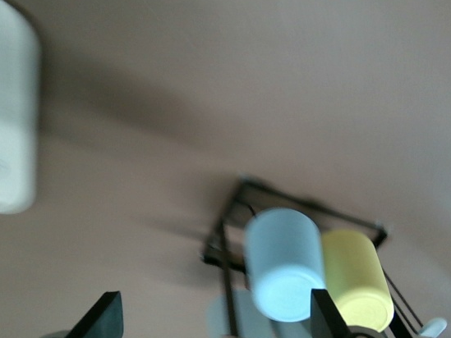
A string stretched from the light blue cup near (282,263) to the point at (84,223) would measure 25.8 cm.
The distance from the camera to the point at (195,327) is 50.2 cm.
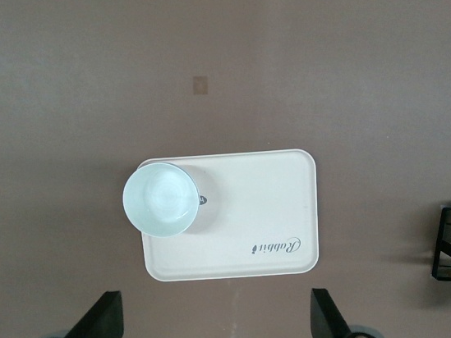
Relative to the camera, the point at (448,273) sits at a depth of 54.2 cm.
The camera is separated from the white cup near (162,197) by 54.7 cm.
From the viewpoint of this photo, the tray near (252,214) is 55.5 cm away.
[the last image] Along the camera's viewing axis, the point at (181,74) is 53.6 cm out.
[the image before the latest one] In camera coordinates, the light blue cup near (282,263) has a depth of 24.9 cm.
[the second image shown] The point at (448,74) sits 51.0 cm from the camera.
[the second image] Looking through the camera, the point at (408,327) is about 56.4 cm away.
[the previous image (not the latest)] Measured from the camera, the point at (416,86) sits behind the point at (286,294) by 9.3 cm.
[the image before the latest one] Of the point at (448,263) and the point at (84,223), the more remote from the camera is the point at (448,263).
